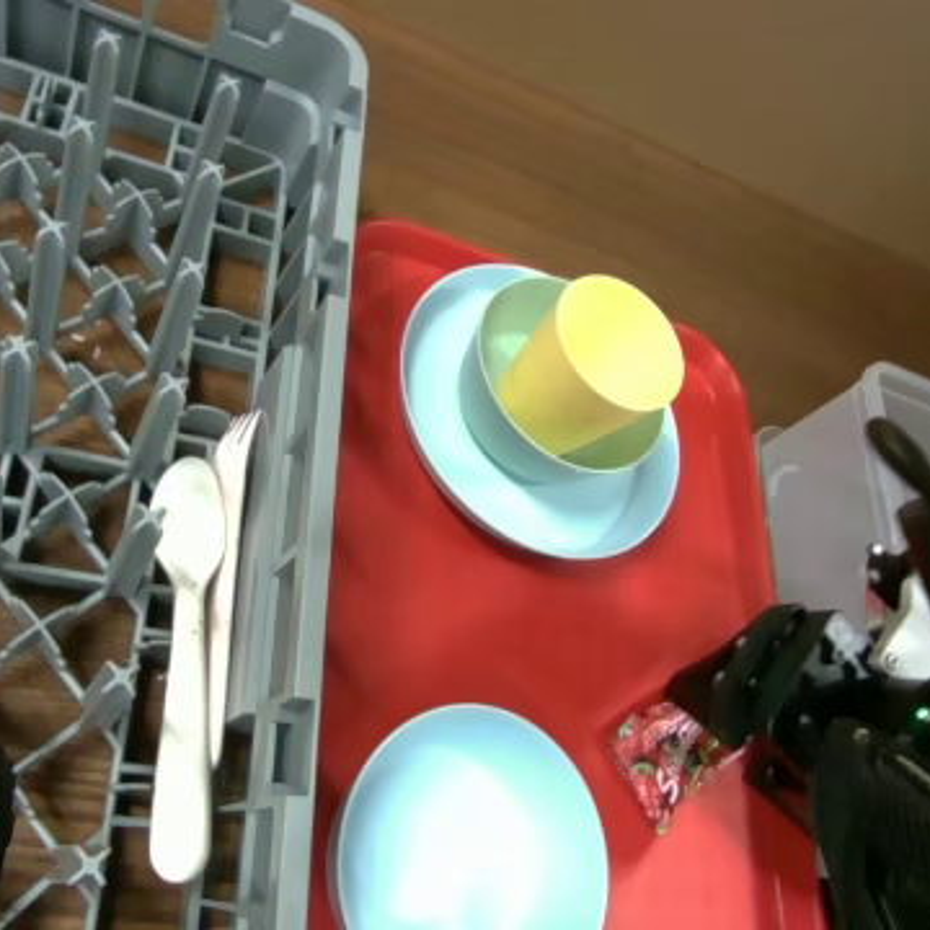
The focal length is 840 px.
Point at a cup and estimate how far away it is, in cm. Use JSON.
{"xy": [598, 370], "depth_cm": 39.9}
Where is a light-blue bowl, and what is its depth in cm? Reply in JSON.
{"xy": [471, 840], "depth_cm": 36.1}
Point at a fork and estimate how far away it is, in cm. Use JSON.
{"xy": [231, 461], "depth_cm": 35.7}
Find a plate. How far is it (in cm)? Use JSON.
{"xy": [585, 517], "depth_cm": 47.1}
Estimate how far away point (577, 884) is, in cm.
35.6
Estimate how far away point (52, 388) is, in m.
0.366
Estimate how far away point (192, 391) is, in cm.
40.0
